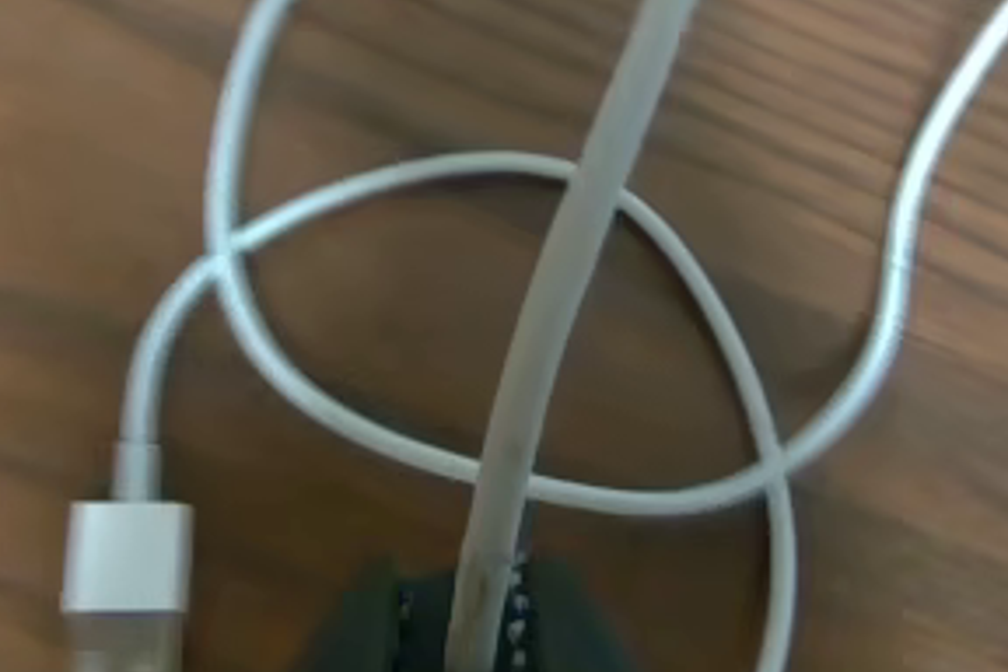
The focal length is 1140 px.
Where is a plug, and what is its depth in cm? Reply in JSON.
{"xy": [124, 600], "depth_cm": 14.4}
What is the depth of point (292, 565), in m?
0.152
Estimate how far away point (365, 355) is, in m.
0.167
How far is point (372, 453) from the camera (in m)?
0.160
